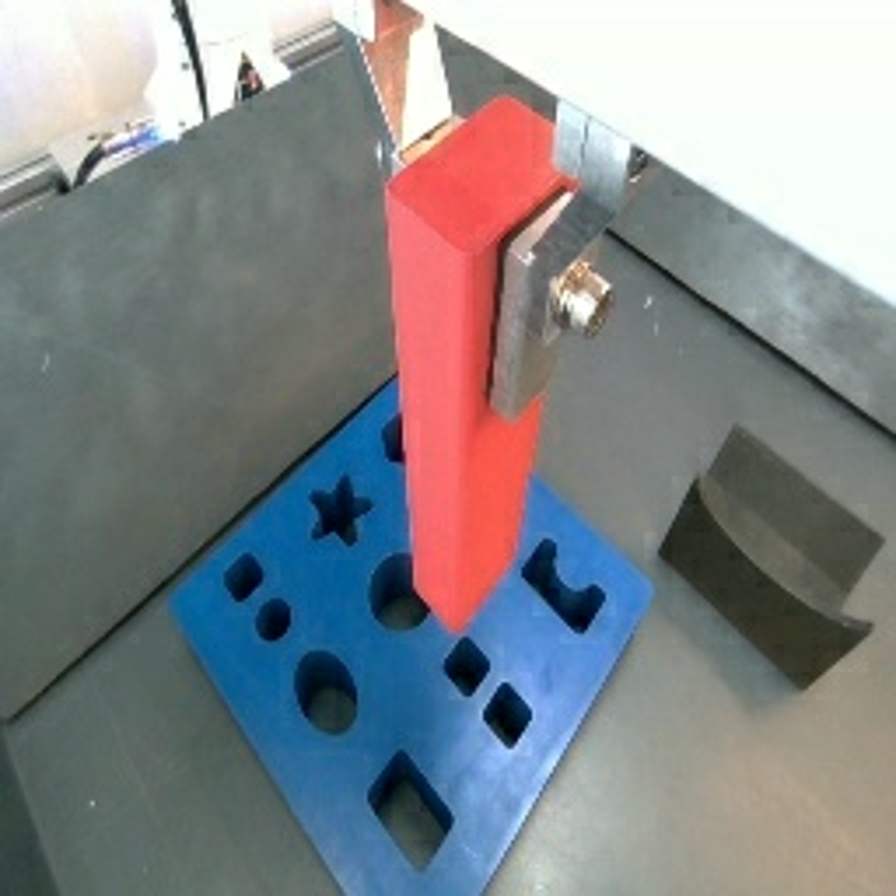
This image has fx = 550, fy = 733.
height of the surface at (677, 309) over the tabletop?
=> 0.0 centimeters
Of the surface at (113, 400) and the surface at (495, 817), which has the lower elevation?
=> The surface at (495, 817)
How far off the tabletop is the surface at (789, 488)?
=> 2.9 centimeters
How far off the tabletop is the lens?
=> 37.4 centimeters
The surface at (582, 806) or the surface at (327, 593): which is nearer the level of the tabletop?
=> The surface at (582, 806)
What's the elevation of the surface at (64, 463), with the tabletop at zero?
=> 7.8 centimeters
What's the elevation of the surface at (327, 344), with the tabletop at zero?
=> 4.3 centimeters
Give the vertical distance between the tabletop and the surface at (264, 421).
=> 3.4 centimeters
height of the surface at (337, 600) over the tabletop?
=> 5.0 centimeters
